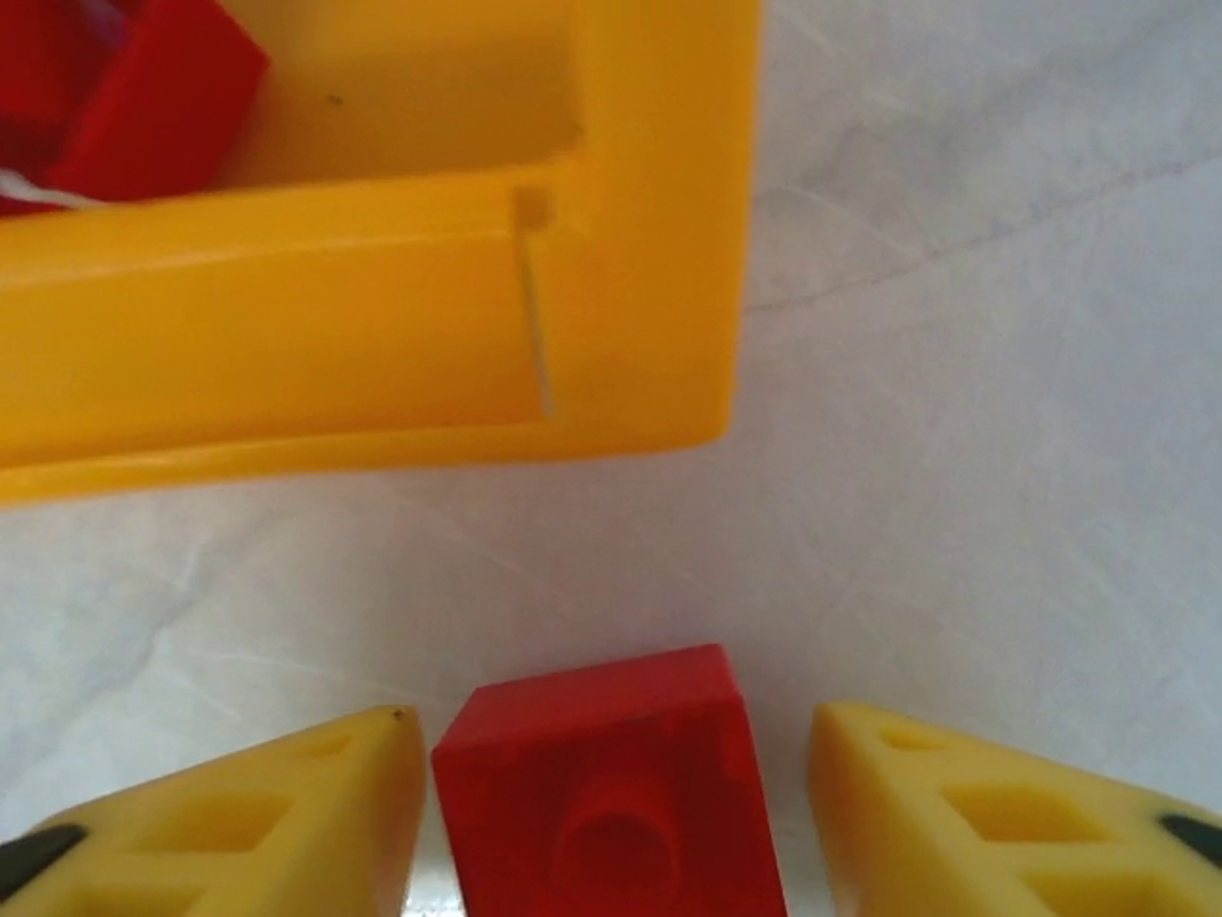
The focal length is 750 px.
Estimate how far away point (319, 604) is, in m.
0.098
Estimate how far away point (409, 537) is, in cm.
9.7
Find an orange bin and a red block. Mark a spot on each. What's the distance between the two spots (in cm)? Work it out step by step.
Orange bin: at (382, 323), depth ~ 5.3 cm
Red block: at (611, 793), depth ~ 7.4 cm
Difference in the image plane ~ 4.6 cm
Depth difference = 7.4 - 5.3 = 2.1 cm
Distance = sqrt(difference in the image plane**2 + depth difference**2) = sqrt(4.6**2 + 2.1**2) = 5.1 cm
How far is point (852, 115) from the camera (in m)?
0.092
